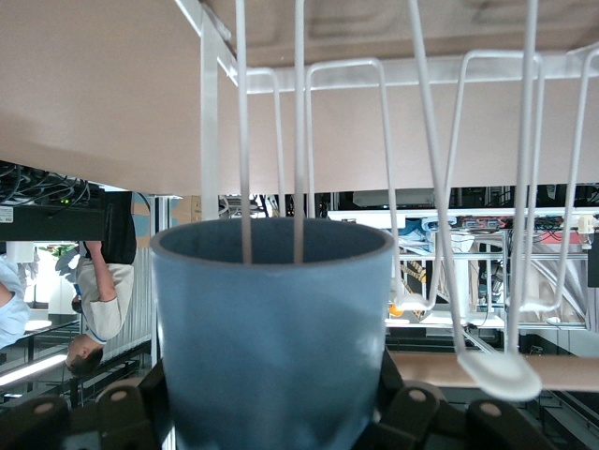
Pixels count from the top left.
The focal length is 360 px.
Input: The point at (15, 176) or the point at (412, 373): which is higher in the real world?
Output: The point at (412, 373).
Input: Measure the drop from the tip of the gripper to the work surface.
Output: 171 mm.
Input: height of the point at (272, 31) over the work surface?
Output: 0 mm.
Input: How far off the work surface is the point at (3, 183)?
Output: 28 mm.
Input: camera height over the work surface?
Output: 114 mm.
